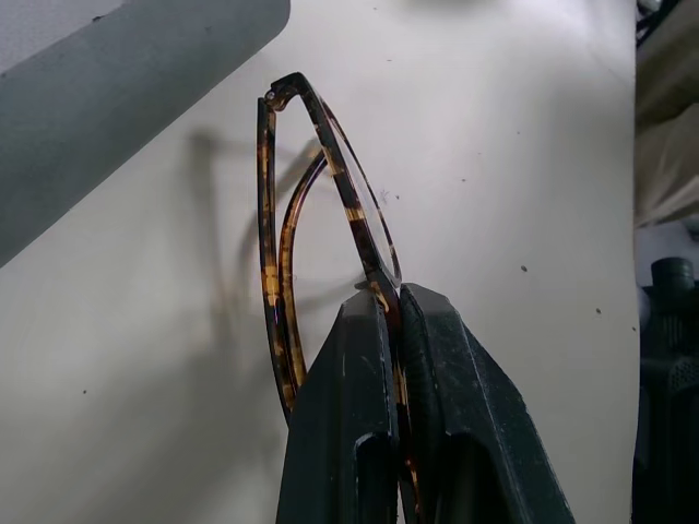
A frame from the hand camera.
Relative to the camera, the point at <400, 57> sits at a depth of one hundred sixty-three millimetres.
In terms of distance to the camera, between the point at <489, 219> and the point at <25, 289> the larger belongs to the point at <489, 219>.
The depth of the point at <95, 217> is ninety-nine millimetres.
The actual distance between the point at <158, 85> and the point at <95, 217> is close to thirty-five millimetres.
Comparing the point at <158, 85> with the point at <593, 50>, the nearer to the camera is the point at <158, 85>.
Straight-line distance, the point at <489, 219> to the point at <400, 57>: seventy-one millimetres.
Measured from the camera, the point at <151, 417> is eighty-eight millimetres away.
